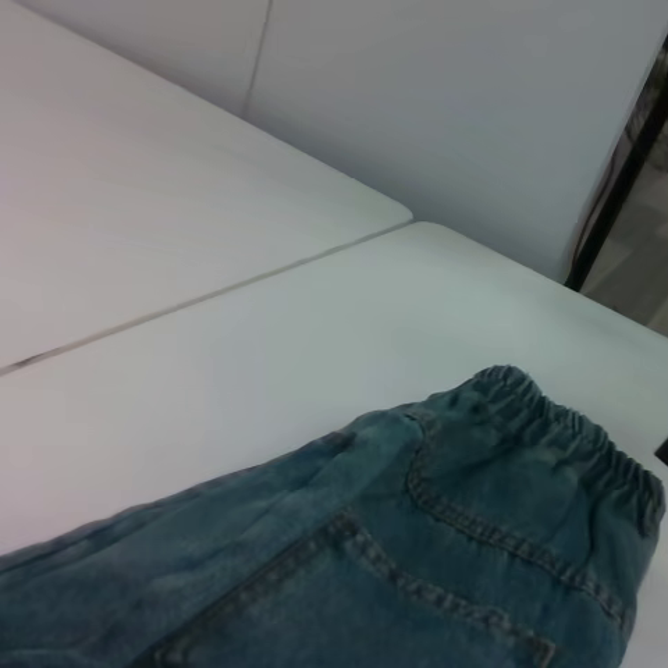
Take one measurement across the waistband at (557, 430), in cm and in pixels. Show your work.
Physical span ≈ 13.2 cm
Edge pixels: (480, 373), (664, 511)
Span in the image = sqrt((664 - 480)^2 + (511 - 373)^2) = 230 px
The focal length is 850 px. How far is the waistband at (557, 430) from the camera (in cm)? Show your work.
Distance from the camera = focal length * physical span / span in the image = 850 * 13.2 / 230 = 48.8 cm
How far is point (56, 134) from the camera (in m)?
0.719
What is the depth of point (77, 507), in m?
0.369
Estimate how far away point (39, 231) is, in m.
0.565
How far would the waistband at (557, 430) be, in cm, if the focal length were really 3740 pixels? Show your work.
Distance from the camera = focal length * physical span / span in the image = 3740 * 13.2 / 230 = 214.6 cm
